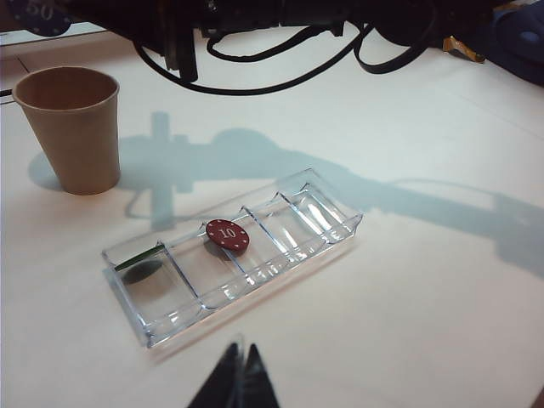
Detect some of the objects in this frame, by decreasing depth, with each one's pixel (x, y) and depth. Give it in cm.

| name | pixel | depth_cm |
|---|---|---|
| red poker chip | [228, 235] | 32.8 |
| clear plastic tray | [168, 282] | 29.5 |
| brown paper cup | [71, 112] | 28.7 |

